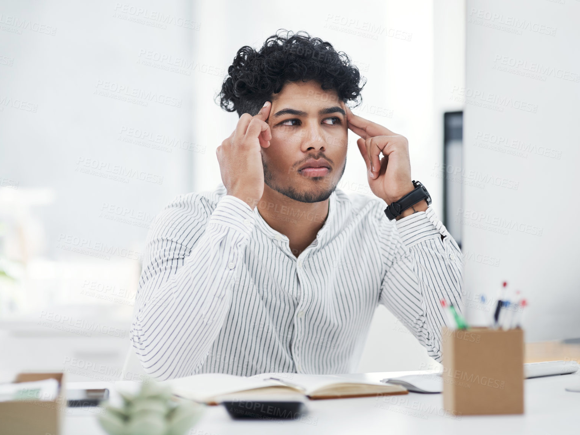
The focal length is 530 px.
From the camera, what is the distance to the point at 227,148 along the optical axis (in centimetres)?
119

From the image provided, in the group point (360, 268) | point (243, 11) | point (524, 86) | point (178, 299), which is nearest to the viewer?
point (524, 86)

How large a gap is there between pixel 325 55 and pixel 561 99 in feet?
2.71

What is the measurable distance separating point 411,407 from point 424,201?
0.55 meters

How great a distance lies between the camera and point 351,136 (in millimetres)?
3005

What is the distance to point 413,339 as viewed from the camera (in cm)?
158

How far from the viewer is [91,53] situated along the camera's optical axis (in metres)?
3.42

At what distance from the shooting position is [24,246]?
3.26 metres

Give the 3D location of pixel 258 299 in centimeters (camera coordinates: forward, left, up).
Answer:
(123, 7, -19)

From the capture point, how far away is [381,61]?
297 centimetres

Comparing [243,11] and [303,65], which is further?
[243,11]

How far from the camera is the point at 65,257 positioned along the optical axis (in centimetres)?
334

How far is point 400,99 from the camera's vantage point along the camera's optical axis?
298 centimetres

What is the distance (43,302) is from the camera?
329 cm

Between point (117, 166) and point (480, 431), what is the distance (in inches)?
126

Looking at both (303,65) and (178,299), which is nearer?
(178,299)

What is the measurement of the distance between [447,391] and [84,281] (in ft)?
10.1

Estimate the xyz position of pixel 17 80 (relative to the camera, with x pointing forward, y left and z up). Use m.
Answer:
(3.36, 1.71, 0.86)

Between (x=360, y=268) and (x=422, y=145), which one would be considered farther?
(x=422, y=145)

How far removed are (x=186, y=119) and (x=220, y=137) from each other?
0.34 meters

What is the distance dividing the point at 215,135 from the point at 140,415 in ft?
9.97

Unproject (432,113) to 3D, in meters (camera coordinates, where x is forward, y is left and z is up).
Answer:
(2.89, -0.77, 0.56)

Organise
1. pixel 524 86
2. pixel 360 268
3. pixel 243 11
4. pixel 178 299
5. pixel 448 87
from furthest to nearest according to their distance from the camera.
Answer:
pixel 243 11 → pixel 448 87 → pixel 360 268 → pixel 178 299 → pixel 524 86
